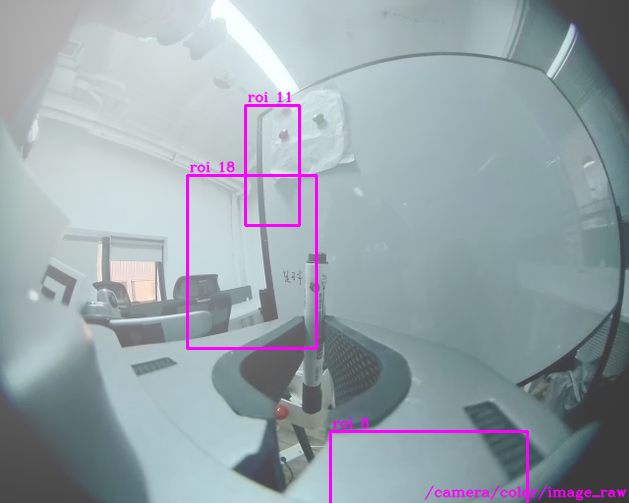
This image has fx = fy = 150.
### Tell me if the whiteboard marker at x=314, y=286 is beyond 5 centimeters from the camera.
Yes.

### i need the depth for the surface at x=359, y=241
25.0 centimeters.

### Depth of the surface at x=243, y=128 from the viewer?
202.2 centimeters.

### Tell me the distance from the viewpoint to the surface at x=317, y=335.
10.2 centimeters.

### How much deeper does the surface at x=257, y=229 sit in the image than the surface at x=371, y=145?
237.2 centimeters.

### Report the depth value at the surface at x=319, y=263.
10.7 centimeters.

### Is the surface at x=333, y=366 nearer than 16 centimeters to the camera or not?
Yes.

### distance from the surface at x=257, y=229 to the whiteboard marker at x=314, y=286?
273.7 centimeters.

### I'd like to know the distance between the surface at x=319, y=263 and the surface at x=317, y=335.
5.5 centimeters.

